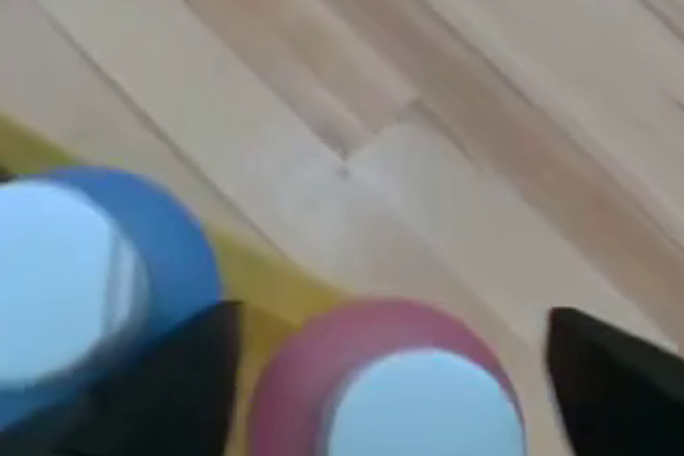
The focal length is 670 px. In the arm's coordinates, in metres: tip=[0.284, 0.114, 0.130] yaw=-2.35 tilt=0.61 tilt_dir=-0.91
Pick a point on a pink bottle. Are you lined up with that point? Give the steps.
Pink bottle: pixel (395, 440)
Spot straight below the gripper: (326, 360)
Offset right in the image ≈ -0.004 m
Offset up in the image ≈ -0.016 m
Image right, in the arm's axes = (cos(yaw), sin(yaw)) = (cos(-2.35), sin(-2.35)) = (-0.703, -0.711)
Image up, in the arm's axes = (-sin(yaw), cos(yaw)) = (0.711, -0.703)
Move = offset right × image right + offset up × image up = -0.004 × (-0.703, -0.711) + (-0.016) × (0.711, -0.703) = (-0.009, 0.014) m
Goal = tip + move = (0.284, 0.114) + (-0.009, 0.014) = (0.275, 0.128) m
Distance to move = √((-0.009)² + 0.014²) = 0.017 m
Lined up (within 0.02 m)? 0.017 < 0.02, so yes
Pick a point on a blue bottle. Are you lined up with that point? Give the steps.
Blue bottle: pixel (60, 297)
Spot straight below the gripper: (326, 360)
Offset right in the image ≈ -0.048 m
Offset up in the image ≈ 0.002 m
Image right, in the arm's axes = (cos(yaw), sin(yaw)) = (cos(-2.35), sin(-2.35)) = (-0.703, -0.711)
Image up, in the arm's axes = (-sin(yaw), cos(yaw)) = (0.711, -0.703)
Move = offset right × image right + offset up × image up = -0.048 × (-0.703, -0.711) + 0.002 × (0.711, -0.703) = (0.035, 0.033) m
Goal = tip + move = (0.284, 0.114) + (0.035, 0.033) = (0.319, 0.147) m
Distance to move = √(0.035² + 0.033²) = 0.048 m
Lined up (within 0.02 m)? 0.048 ≥ 0.02, so no
